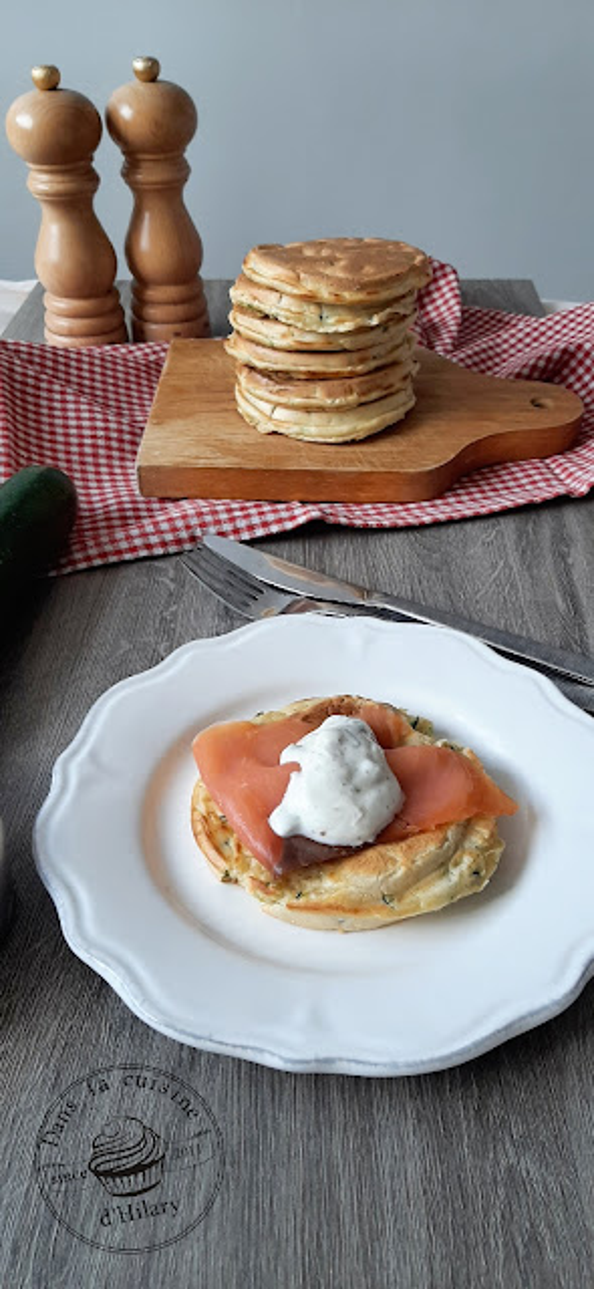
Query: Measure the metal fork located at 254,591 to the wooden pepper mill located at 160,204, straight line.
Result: Taking depth into account, the metal fork located at 254,591 and the wooden pepper mill located at 160,204 are 0.440 meters apart.
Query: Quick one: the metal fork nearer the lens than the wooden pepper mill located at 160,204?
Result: Yes.
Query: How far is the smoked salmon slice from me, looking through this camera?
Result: The smoked salmon slice lies at roughly 0.749 meters from the camera.
